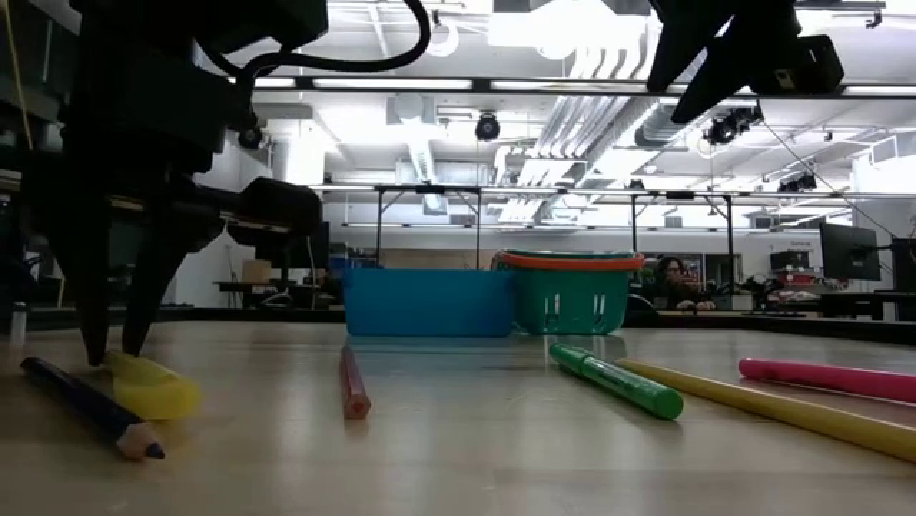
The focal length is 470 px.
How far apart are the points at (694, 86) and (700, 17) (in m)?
0.048
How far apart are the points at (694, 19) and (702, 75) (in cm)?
4.6
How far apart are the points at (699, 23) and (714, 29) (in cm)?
0.9
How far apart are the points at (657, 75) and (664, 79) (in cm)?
0.7
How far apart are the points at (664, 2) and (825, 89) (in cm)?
12.4
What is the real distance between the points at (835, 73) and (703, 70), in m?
0.085
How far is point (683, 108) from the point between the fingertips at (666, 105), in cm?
1.5
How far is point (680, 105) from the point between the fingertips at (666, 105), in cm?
1.7
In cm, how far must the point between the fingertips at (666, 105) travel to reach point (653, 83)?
1.8
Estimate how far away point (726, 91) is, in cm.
28.7
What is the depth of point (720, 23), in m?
0.259
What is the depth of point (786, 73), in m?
0.321
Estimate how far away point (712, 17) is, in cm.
25.6
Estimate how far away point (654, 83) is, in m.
0.280
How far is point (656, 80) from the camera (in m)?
0.280
